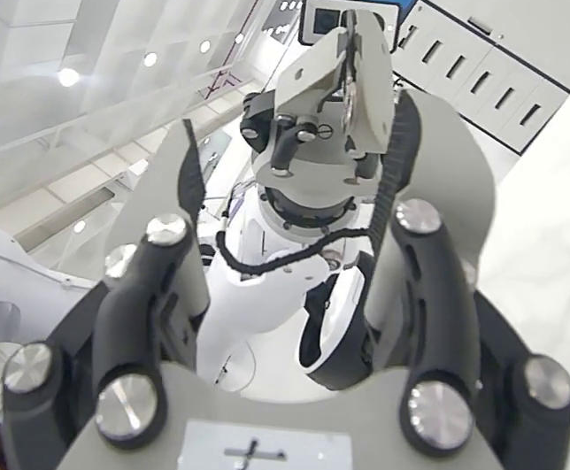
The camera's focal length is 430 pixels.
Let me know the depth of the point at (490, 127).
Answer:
2.09 metres
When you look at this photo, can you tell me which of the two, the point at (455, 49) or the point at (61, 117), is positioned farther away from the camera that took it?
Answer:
the point at (61, 117)
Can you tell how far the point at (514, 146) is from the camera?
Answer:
2.10 metres
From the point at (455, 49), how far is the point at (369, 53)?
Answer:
2.15 metres
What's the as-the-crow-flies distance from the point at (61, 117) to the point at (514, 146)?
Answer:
4.32 metres
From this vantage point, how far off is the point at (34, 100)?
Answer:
3.86 metres
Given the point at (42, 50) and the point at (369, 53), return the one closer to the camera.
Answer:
the point at (369, 53)
